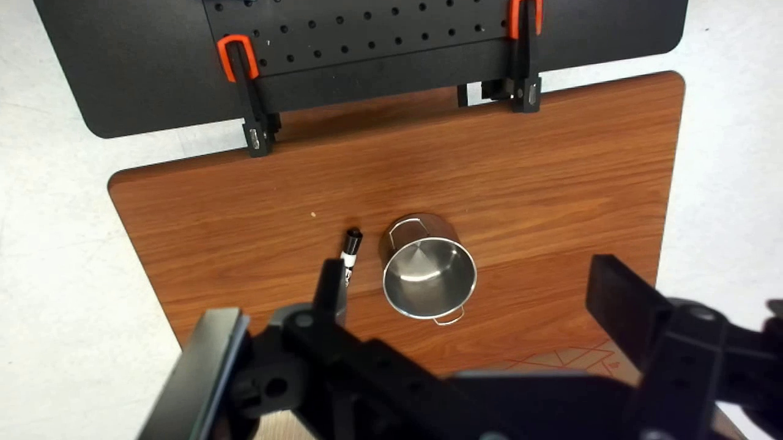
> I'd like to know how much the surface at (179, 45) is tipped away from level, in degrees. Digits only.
3
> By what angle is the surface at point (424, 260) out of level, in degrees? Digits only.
8
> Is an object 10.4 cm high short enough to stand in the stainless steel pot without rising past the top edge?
no
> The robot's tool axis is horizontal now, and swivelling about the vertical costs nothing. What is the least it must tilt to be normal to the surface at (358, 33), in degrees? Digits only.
89
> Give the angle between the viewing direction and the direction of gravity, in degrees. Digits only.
25
